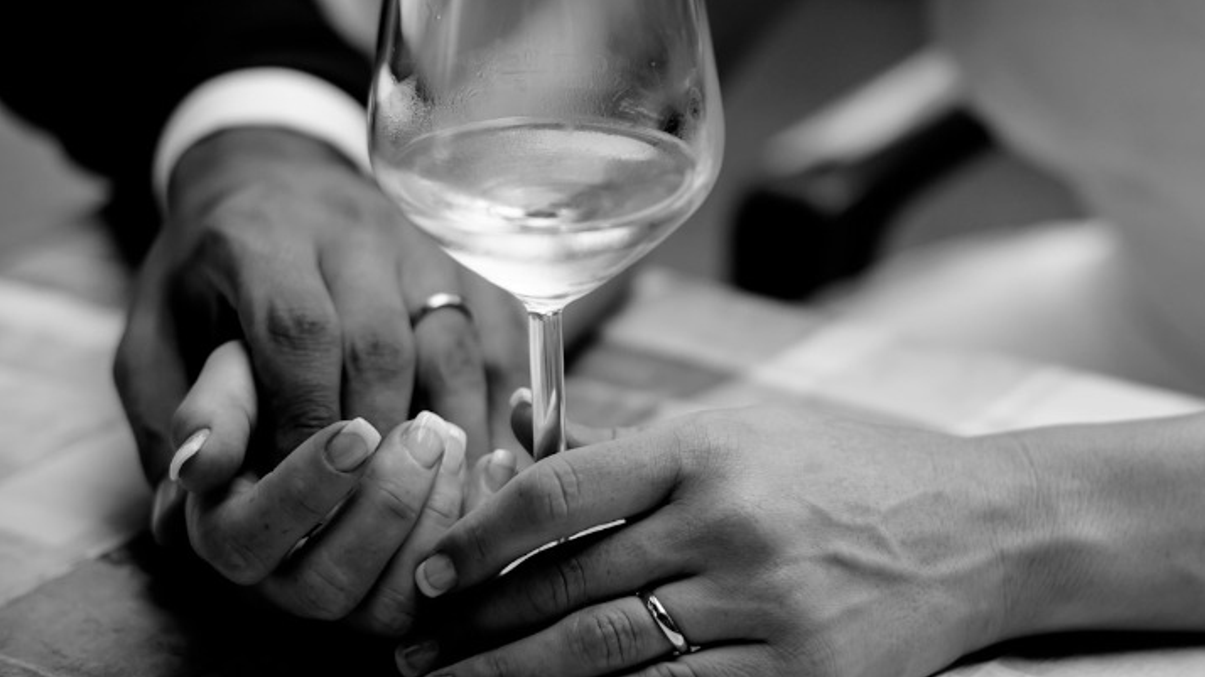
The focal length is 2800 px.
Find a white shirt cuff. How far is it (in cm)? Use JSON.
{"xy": [262, 110], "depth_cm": 81.5}
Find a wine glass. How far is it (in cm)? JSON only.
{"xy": [547, 66], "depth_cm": 60.5}
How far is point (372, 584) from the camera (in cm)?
63.7
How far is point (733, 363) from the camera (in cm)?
80.6
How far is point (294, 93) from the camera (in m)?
0.823
